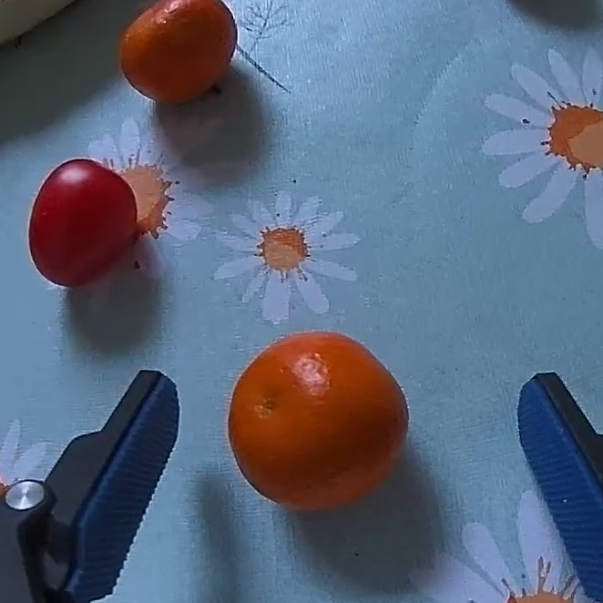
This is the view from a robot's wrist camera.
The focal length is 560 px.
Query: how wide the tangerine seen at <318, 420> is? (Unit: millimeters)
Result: 35 millimeters
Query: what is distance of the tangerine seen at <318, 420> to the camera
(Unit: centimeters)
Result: About 9.6 centimeters.
